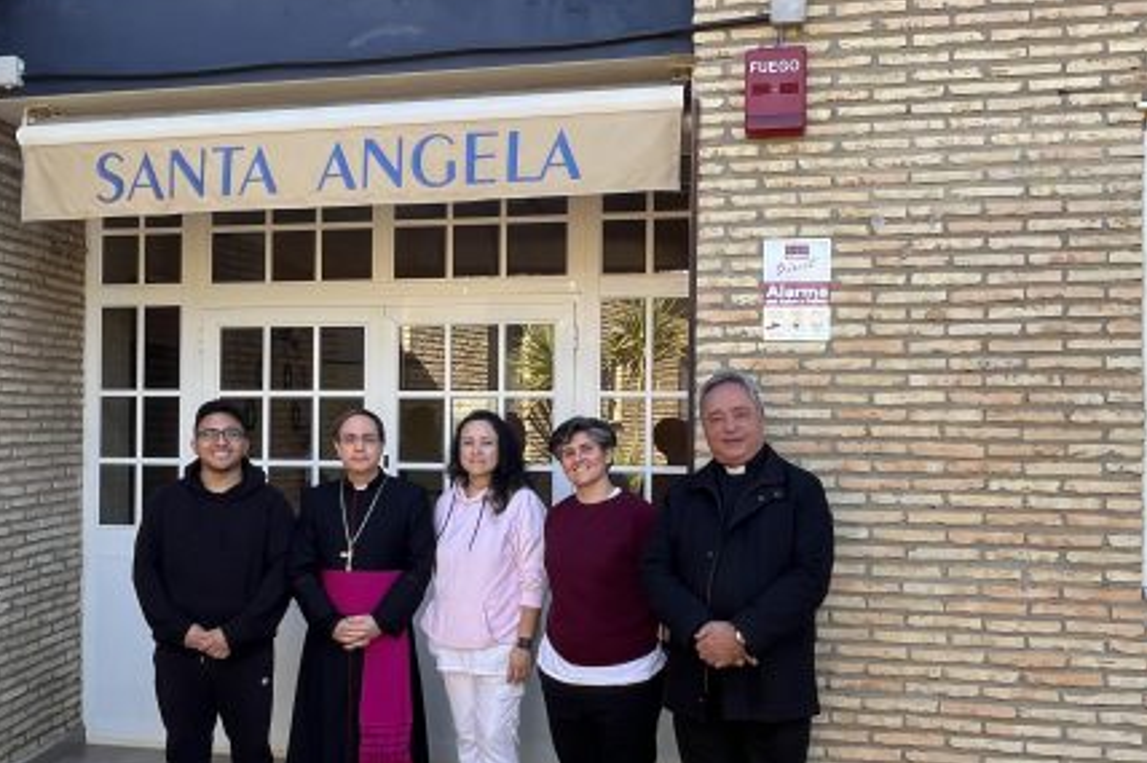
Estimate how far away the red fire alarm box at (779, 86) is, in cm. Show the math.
Edges: (775, 46), (775, 138)
Actual size ≈ 33.9 cm
Apparent size = 138 − 46 = 92 px
Focal length ≈ 1060 px
Distance from the camera = focal length × actual size / apparent size = 1060 × 33.9 / 92 = 390.6 cm
